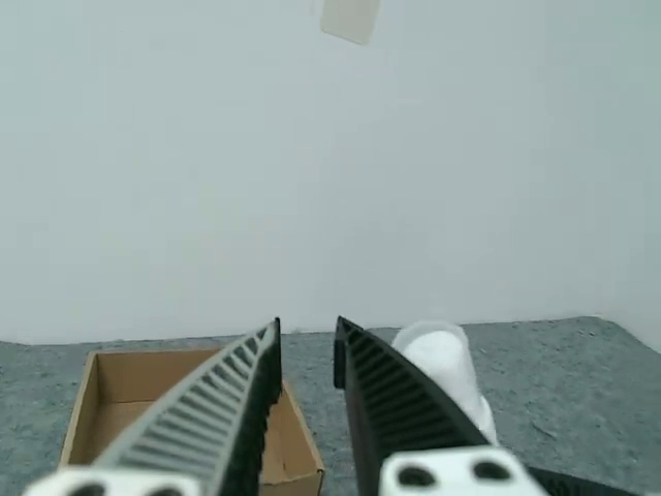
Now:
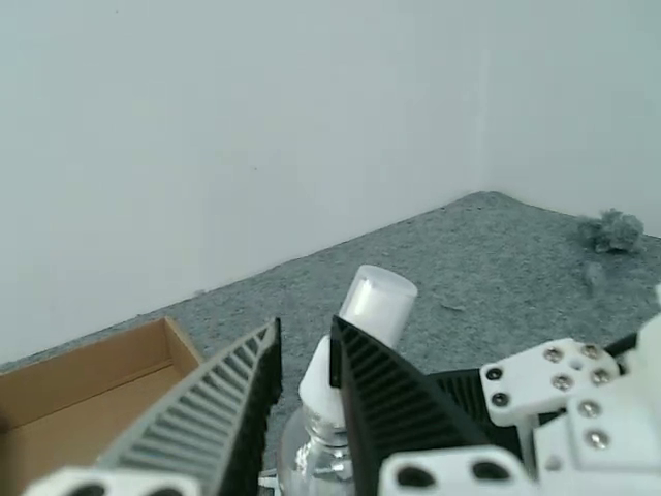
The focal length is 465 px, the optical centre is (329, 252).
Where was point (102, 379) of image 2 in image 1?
hidden
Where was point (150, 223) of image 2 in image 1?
[276, 256]
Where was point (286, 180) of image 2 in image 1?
[405, 251]
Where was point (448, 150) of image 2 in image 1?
[572, 266]
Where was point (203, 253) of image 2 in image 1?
[311, 296]
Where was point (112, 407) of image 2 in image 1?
hidden
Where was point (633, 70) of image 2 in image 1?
out of view
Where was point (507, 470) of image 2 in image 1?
on the gripper
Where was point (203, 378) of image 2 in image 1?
on the gripper
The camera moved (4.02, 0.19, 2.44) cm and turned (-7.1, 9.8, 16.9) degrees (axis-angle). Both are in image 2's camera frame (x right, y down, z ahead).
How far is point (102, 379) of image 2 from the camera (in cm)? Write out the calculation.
In image 1: hidden, so can't triangulate
Estimated depth ≈ 49.3 cm
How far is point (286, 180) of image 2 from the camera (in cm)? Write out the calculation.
In image 1: (405, 251)
Lens distortion: small
Corrected for the turn = (405, 251) rotated by (7.1, -9.8, -16.9) degrees = (314, 184)
Disparity in x = 314 − 286 = 28 px
Pixels from centre = 314 − 329 = -15 px
Depth = (focal length × move right − pixels from centre × move ahead) ÷ disparity = (465 × 4.02 − (-15) × 2.44) ÷ 28 = (1869.3 − (-36.6)) ÷ 28 = 1905.9 ÷ 28 = 68.1 cm
